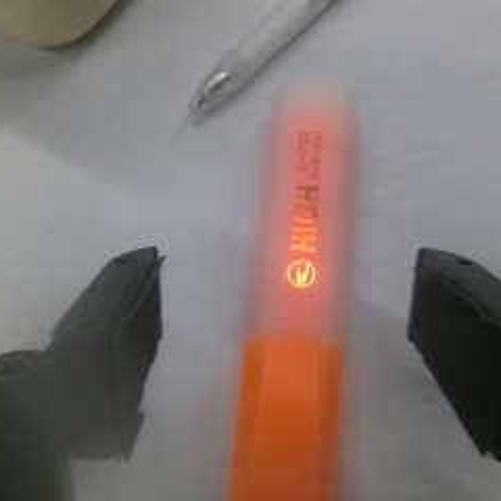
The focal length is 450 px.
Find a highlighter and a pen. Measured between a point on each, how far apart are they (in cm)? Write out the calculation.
Highlighter: at (295, 314), depth ≈ 11.3 cm
Pen: at (253, 53), depth ≈ 15.2 cm
Gap in the image plane ≈ 8.3 cm
Depth gap = 15.2 - 11.3 = 3.9 cm
Straight-line distance = sqrt(gap in the image plane^2 + depth gap^2) = sqrt(8.3^2 + 3.9^2) = 9.2 cm
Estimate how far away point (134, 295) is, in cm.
8.0
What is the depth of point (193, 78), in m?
0.157
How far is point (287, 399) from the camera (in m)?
0.104
